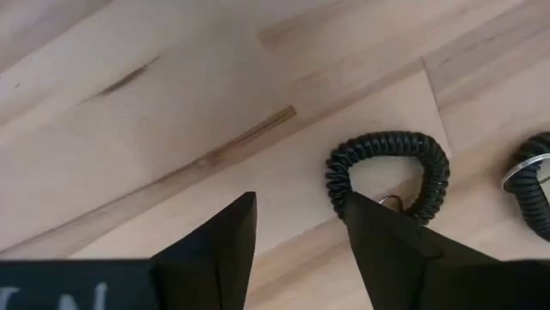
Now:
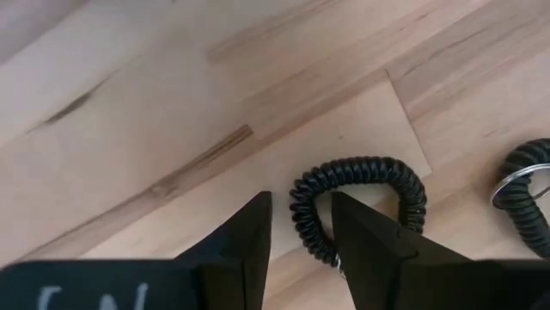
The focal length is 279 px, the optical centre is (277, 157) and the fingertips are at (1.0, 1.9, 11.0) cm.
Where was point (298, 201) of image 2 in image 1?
[333, 170]
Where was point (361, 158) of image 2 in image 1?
[395, 132]
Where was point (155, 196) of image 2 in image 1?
[200, 169]
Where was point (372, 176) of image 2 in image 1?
[404, 149]
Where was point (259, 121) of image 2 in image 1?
[303, 103]
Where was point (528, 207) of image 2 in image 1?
[535, 190]
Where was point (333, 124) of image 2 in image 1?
[370, 108]
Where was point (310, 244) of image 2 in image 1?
[341, 211]
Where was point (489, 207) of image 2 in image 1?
[499, 190]
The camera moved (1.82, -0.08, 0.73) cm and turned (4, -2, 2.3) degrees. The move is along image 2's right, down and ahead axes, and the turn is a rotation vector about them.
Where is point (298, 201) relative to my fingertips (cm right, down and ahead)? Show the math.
Match in image 1: (333, 170)
Lens distortion: small
Corrected for the turn = (333, 170) rotated by (-4, 2, -2.3) degrees = (344, 187)
Disparity in x = 344 - 298 = 46 px
Pixels from centre = 344 - 277 = 67 px
Depth = (focal length * move right - pixels from centre * move ahead) / disparity = (279 * 1.82 - 67 * 0.73) / 46 = (507.78 - 48.91) / 46 = 458.87 / 46 = 10.0 cm
Right of the camera = (x - centre x) * depth / focal length = (298 - 277) * 10.0 / 279 = 0.8 cm
Down from the camera = (y - centre y) * depth / focal length = (201 - 157) * 10.0 / 279 = 1.6 cm
From the fingertips = (right, down, depth) - fingertips = (0.8, 1.6, 10.0) - (1.0, 1.9, 11.0) = (-0.2, -0.3, -1.0) cm
Is that point where the fingertips would close? yes
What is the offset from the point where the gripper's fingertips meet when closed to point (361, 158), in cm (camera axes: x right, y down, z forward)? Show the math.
Match in image 1: (395, 132)
Lens distortion: small
Corrected for the turn = (395, 132) rotated by (-4, 2, -2.3) degrees = (405, 146)
Disparity in x = 405 - 361 = 44 px
Pixels from centre = 405 - 277 = 128 px
Depth = (focal length * move right - pixels from centre * move ahead) / disparity = (279 * 1.82 - 128 * 0.73) / 44 = (507.78 - 93.44) / 44 = 414.34 / 44 = 9.4 cm
Right of the camera = (x - centre x) * depth / focal length = (361 - 277) * 9.4 / 279 = 2.8 cm
Down from the camera = (y - centre y) * depth / focal length = (158 - 157) * 9.4 / 279 = 0.0 cm
From the fingertips = (right, down, depth) - fingertips = (2.8, 0.0, 9.4) - (1.0, 1.9, 11.0) = (1.8, -1.9, -1.6) cm
Is that point where the fingertips would close? no
